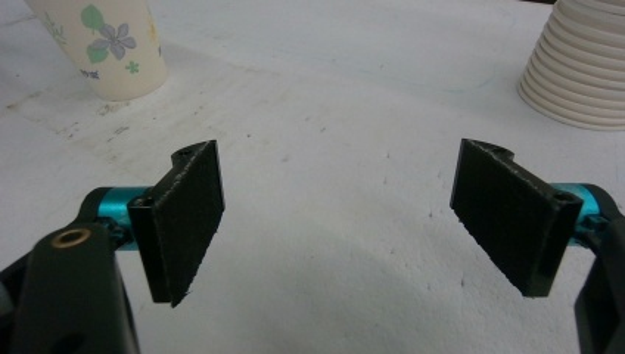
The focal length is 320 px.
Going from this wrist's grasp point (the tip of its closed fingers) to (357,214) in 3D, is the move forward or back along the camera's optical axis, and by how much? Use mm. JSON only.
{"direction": "forward", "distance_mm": 36}

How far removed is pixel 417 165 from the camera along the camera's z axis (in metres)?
0.17

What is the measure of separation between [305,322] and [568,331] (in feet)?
0.30

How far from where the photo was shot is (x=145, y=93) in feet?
0.75

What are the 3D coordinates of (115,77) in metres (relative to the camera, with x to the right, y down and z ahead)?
(-0.130, -0.066, 0.210)

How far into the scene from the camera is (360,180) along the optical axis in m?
0.16

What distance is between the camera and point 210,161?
0.10 metres

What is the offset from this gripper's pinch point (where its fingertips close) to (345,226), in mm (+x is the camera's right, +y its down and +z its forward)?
(6, 16, 32)

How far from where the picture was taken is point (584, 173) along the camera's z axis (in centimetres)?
16.1

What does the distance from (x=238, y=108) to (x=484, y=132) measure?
0.497ft

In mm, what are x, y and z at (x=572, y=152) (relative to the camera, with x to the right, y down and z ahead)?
(141, -13, 172)

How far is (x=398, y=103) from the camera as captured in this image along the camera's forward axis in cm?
20.7

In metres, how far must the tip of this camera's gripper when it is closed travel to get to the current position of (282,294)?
0.05

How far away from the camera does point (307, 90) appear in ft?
0.73

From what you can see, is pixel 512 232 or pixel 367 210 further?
pixel 367 210

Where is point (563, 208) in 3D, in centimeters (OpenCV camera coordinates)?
(5.4, 0.7, 6.9)

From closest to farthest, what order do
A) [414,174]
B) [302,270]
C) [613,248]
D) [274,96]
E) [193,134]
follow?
[613,248], [302,270], [414,174], [193,134], [274,96]

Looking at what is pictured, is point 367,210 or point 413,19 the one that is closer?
point 367,210

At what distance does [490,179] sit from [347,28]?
245 millimetres

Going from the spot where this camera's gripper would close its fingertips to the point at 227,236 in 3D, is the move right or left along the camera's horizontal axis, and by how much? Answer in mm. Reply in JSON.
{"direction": "left", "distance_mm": 46}

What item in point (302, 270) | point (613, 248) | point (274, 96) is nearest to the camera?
point (613, 248)

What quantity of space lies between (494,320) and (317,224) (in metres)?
0.08

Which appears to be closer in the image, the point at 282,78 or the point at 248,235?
the point at 248,235

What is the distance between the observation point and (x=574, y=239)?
0.242 ft

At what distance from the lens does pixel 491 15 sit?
0.30 metres

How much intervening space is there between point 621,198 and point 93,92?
0.33 m

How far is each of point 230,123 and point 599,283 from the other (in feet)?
0.59
